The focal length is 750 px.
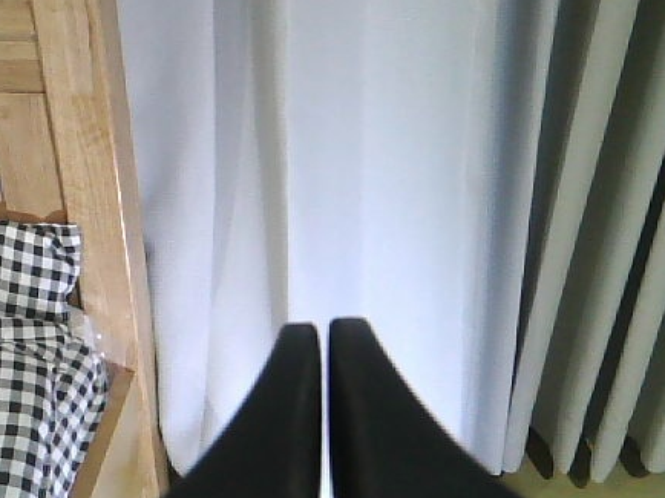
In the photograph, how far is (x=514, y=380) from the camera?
46.25 inches

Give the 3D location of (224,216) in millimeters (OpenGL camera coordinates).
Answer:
(-131, 39, -919)

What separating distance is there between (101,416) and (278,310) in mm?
228

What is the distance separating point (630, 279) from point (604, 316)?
64 mm

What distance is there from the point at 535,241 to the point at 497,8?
1.231 ft

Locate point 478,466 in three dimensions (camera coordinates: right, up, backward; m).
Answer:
(0.015, -0.022, -0.079)

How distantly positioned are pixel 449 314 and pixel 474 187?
168 millimetres

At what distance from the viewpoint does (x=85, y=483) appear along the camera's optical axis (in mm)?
752

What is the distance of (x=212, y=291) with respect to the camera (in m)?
0.949

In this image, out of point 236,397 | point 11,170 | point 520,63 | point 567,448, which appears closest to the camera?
point 11,170

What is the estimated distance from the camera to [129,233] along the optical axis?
824 millimetres

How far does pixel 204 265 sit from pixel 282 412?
0.858m

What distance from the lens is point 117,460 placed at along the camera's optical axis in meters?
0.846

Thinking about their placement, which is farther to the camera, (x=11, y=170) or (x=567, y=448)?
(x=567, y=448)

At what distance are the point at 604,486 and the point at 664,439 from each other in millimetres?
131

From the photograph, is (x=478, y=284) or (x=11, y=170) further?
(x=478, y=284)

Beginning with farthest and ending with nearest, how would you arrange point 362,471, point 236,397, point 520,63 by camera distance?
point 236,397, point 520,63, point 362,471

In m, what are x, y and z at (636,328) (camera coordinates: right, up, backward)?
(0.429, -0.111, -1.101)

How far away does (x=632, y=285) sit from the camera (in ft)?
3.595

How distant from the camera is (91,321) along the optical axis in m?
0.854

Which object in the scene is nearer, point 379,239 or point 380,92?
point 380,92

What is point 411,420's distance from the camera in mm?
89

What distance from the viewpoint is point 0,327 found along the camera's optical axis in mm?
758
